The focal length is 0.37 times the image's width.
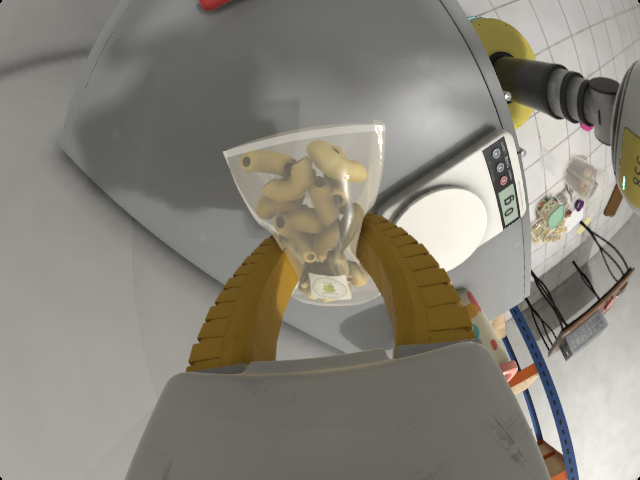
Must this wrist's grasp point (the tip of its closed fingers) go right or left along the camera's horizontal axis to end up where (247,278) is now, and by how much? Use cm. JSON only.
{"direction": "left", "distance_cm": 4.0}

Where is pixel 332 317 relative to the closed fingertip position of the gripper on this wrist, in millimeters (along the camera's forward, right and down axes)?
(208, 16, 126)

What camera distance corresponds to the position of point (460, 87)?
163 mm

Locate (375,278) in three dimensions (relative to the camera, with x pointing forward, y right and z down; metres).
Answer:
(0.127, 0.030, 0.021)

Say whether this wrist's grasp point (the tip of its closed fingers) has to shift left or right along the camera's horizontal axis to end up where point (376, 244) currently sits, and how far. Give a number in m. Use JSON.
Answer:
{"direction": "right", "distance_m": 0.024}

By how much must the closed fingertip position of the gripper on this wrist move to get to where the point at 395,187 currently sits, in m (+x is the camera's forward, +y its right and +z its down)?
(0.063, 0.072, -0.054)

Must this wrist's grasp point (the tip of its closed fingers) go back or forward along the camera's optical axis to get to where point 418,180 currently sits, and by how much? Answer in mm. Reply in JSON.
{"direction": "forward", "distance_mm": 50}

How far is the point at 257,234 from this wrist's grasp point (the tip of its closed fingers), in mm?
123

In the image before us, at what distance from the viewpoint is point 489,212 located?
224 mm

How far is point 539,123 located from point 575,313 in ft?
7.84

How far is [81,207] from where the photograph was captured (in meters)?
0.18

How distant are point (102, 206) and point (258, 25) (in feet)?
0.89

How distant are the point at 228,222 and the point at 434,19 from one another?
0.29 m

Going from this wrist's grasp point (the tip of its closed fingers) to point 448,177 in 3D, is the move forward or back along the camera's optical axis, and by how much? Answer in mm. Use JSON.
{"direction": "forward", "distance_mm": 31}

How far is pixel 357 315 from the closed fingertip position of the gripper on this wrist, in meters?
0.25

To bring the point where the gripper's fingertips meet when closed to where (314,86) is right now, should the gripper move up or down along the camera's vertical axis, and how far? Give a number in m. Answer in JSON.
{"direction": "up", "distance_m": 0.126}

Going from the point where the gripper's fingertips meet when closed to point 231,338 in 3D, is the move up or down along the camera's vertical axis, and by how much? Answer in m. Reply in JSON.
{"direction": "down", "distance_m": 0.034}

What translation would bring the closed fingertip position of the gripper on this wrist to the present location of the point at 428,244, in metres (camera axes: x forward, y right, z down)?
(0.070, 0.111, 0.005)

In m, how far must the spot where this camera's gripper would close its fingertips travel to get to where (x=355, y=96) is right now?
0.12

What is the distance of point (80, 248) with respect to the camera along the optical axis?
0.555 feet
